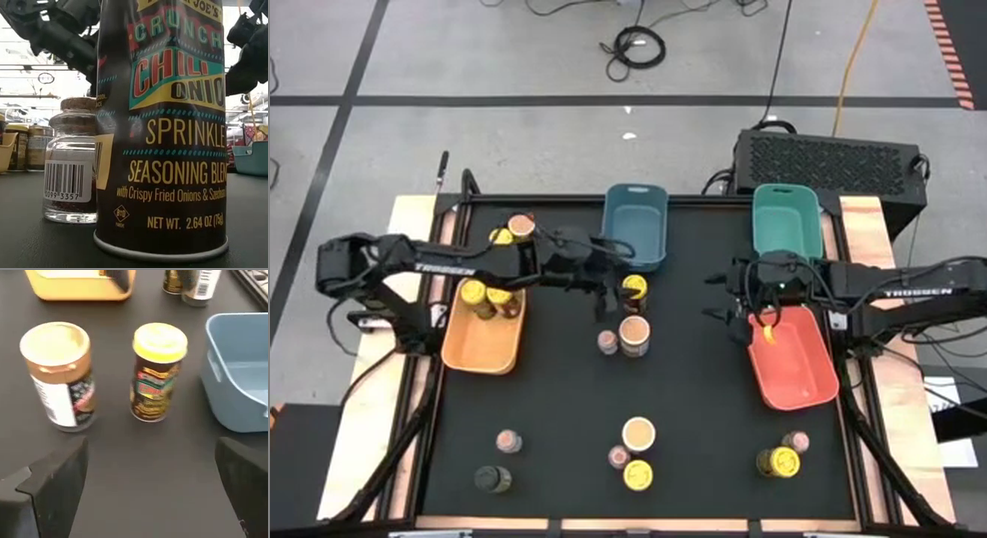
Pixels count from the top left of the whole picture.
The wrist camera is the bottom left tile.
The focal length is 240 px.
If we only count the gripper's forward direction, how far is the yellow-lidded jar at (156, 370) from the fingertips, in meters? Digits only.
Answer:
0.130
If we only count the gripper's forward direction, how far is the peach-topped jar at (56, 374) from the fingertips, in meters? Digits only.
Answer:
0.101
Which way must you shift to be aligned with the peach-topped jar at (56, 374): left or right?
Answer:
left
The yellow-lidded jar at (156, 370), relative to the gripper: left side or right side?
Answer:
right
